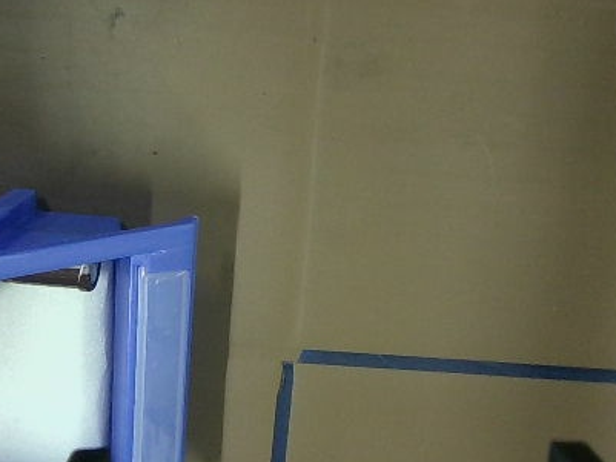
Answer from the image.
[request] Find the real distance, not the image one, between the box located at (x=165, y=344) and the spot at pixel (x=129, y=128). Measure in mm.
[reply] Approximately 129 mm.
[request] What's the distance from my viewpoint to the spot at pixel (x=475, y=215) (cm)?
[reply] Approximately 43.9 cm.
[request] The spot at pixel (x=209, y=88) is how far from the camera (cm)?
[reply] Approximately 41.0 cm.
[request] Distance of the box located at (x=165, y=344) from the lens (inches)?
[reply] Approximately 15.2 in.
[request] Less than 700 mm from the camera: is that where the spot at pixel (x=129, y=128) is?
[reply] Yes.
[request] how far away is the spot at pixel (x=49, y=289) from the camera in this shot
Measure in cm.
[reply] Approximately 39.3 cm.
